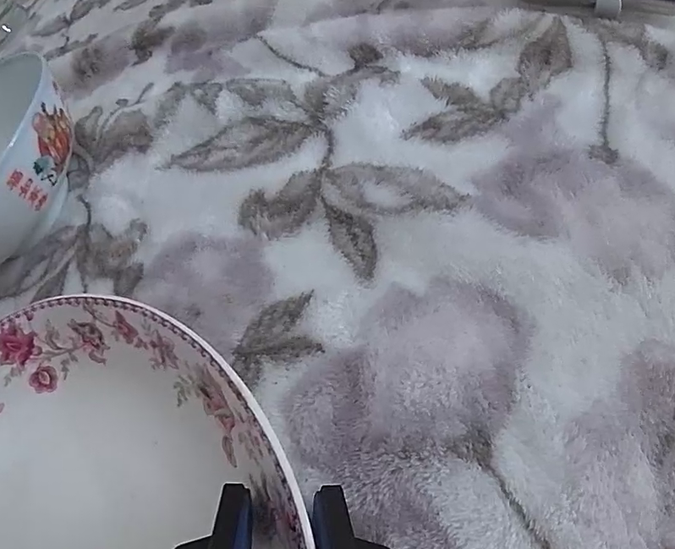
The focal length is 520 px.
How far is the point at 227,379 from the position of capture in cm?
11.0

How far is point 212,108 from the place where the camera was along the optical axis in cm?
19.7

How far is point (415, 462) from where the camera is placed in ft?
0.390

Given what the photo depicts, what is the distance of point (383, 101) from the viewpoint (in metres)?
0.174

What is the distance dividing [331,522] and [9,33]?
17.85 inches

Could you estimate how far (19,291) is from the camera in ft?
0.625

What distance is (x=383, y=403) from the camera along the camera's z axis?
0.128 m

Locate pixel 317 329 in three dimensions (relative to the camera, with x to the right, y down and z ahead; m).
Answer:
(-0.005, 0.015, 0.142)

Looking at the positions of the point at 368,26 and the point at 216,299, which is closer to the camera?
the point at 216,299

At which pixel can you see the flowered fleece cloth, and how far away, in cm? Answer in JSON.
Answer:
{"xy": [519, 274], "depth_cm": 13.3}

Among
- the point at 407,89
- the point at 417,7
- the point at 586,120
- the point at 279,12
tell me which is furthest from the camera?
the point at 279,12

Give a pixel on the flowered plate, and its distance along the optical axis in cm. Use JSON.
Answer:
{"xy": [79, 487], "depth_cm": 13.6}

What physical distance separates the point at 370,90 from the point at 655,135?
9.9 cm

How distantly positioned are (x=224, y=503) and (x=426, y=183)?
10.6 cm

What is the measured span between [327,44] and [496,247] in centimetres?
11.3

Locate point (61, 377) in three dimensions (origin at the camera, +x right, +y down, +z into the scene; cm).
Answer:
(-9.1, 3.2, 15.2)

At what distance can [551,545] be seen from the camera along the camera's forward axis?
0.101 meters

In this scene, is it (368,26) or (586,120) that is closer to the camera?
(586,120)

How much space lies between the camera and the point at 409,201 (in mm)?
153
